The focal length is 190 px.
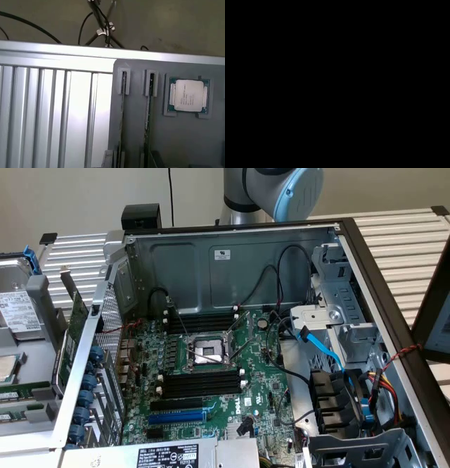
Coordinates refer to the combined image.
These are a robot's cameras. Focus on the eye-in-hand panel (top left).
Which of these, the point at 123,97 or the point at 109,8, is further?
the point at 109,8

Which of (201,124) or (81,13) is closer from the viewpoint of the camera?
(201,124)

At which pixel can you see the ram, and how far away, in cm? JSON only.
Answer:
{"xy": [148, 112], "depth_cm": 25.3}

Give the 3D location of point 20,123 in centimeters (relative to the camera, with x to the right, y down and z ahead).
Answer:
(-13.6, 5.9, 28.3)

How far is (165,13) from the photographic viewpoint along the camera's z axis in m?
1.13

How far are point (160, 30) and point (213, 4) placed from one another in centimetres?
35.2

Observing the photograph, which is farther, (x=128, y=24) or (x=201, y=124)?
(x=128, y=24)

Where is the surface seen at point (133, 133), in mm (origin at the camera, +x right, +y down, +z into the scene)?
(29, 70, 268)

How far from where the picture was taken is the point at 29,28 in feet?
3.78

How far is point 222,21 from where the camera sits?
3.653ft

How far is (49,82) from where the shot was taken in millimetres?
282

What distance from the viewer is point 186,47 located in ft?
3.67

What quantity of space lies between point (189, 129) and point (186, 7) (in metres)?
1.06

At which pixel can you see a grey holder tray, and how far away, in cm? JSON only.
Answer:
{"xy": [190, 136], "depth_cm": 26.4}

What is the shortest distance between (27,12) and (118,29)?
0.56 m

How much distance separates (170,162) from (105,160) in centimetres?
18.0

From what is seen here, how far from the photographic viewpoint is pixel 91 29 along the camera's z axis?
113.0 centimetres

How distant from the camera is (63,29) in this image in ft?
3.75

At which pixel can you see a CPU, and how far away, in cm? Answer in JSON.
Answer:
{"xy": [189, 95], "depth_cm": 25.1}

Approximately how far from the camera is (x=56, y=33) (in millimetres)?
1144
